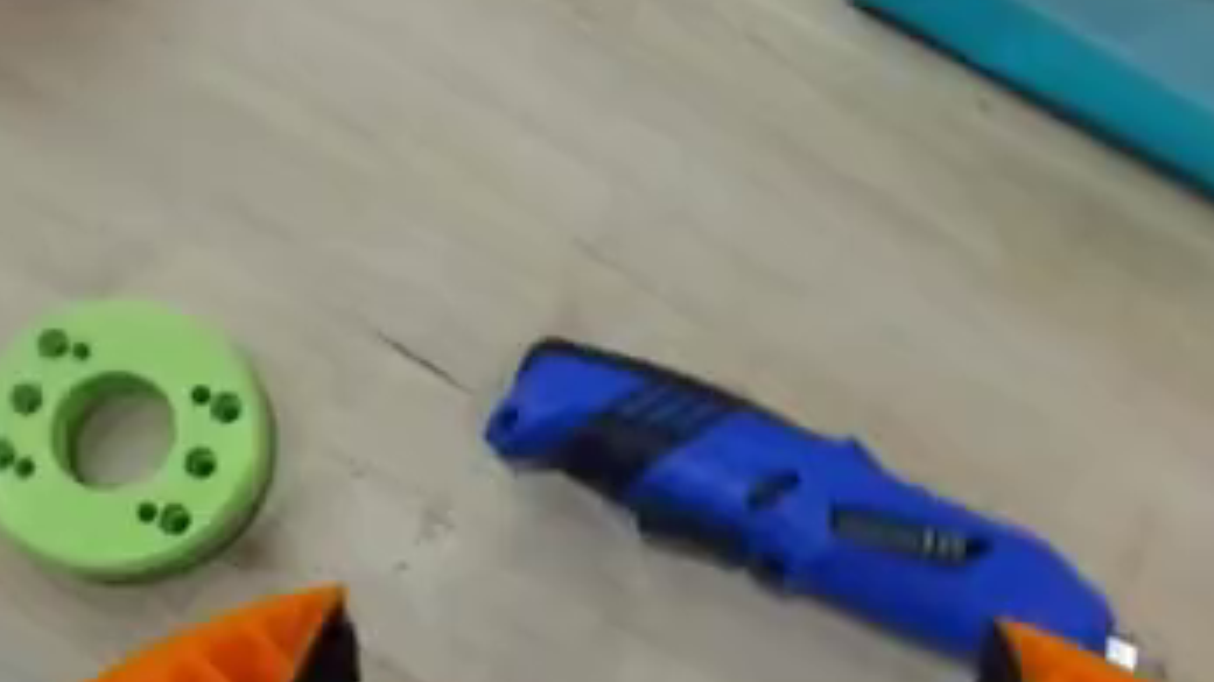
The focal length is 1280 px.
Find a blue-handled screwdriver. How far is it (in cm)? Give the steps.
Pixel: (795, 508)
Endpoints: (508, 389), (1123, 642)
Size in the image = √((1123 - 508)² + (642 - 389)²) = 665 px
Physical size ≈ 20.6 cm
Depth = focal length · physical size / size in the image = 1280 · 20.6 / 665 = 39.7 cm
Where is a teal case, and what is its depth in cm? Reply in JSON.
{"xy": [1201, 50], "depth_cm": 43.7}
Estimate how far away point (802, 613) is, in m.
0.42
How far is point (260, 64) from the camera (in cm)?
45.0
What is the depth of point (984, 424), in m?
0.44
